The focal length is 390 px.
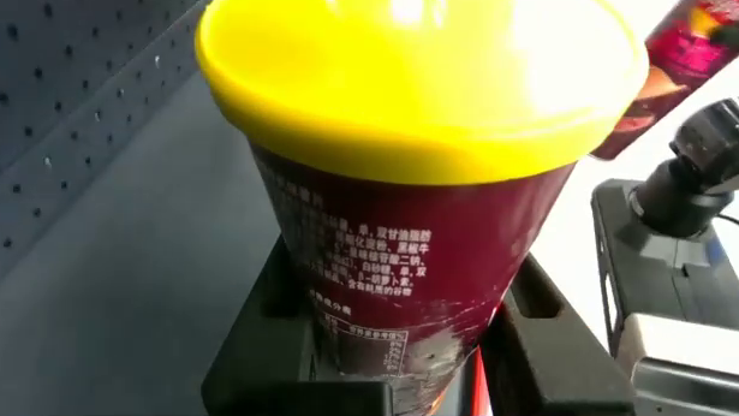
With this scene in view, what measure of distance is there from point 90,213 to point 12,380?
11.1 centimetres

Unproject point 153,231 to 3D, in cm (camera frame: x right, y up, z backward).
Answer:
(-14.9, -1.6, -26.6)

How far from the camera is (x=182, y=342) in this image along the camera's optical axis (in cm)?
22.4

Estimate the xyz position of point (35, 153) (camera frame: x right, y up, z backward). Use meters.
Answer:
(-0.208, 0.034, -0.239)

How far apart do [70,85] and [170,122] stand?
0.087 metres

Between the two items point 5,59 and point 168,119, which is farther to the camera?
point 168,119

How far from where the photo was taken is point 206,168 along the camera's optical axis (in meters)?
0.307

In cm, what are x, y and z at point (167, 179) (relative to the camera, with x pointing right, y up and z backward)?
(-15.4, 2.1, -29.7)

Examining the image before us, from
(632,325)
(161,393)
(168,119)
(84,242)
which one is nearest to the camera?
(161,393)

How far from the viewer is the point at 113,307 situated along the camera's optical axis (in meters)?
0.230

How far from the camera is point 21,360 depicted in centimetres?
20.7

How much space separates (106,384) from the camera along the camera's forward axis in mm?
206

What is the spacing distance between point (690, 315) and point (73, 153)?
0.607m

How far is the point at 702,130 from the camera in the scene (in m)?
0.422

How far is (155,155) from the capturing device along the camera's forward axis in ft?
1.023

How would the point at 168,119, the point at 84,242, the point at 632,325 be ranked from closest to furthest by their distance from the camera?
the point at 84,242
the point at 168,119
the point at 632,325

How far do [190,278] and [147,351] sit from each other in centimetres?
4.8

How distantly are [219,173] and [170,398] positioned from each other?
0.536 feet

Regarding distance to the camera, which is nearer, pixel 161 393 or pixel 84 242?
pixel 161 393

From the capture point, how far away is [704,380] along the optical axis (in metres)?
0.395

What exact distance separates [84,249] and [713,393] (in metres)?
0.569

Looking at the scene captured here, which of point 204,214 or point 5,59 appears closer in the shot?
point 5,59

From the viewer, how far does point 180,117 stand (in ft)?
1.128
